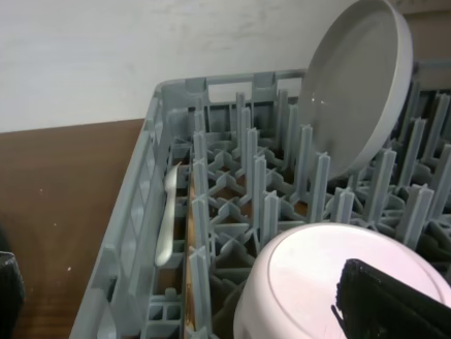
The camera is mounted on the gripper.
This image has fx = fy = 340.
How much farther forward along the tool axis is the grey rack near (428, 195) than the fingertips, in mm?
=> 128 millimeters
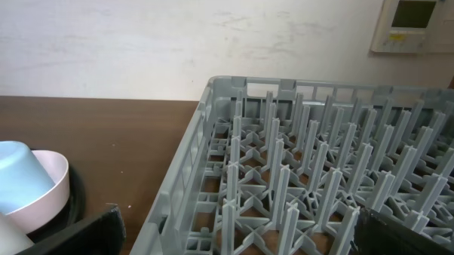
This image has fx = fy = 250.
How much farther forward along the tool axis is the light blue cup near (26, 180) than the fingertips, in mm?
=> 140 millimeters
